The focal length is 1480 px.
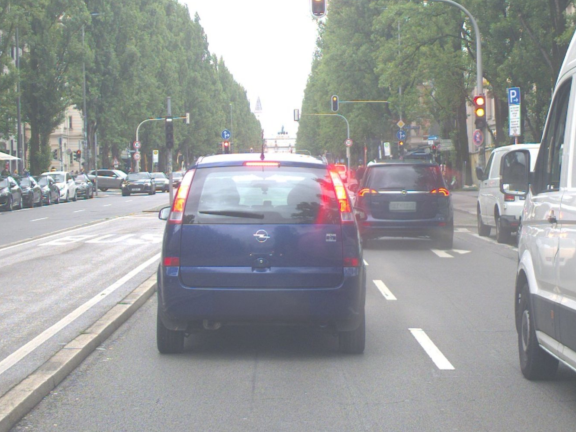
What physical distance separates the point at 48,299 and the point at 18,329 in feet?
8.94

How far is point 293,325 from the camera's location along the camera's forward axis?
39.5 ft

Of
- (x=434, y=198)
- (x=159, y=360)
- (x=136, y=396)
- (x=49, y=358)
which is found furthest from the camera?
(x=434, y=198)

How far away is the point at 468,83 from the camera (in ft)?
220

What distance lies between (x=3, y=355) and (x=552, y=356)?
3976mm

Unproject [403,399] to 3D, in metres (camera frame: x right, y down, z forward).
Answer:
(0.76, 1.19, 9.72)

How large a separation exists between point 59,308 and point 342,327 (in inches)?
150

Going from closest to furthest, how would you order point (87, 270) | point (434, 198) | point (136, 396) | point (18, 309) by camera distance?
point (136, 396) < point (18, 309) < point (87, 270) < point (434, 198)

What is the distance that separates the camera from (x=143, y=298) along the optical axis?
15854 millimetres

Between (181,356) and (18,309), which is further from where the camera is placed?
(18,309)

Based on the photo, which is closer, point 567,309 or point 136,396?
point 567,309

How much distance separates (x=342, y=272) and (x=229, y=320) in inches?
37.3

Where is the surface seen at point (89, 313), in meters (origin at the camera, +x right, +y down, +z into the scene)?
(-1.88, 0.92, 14.12)

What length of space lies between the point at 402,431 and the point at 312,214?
353 cm

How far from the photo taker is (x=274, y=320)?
11343mm

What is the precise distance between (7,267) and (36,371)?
10.7m

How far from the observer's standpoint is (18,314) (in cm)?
1409

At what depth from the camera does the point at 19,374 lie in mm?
10023

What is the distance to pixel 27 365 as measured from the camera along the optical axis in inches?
408

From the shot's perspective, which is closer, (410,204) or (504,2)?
(410,204)

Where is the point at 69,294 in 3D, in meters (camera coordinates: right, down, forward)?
(-2.38, 0.84, 16.16)

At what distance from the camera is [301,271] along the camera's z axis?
1139 centimetres

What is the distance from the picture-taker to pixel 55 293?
1647 centimetres
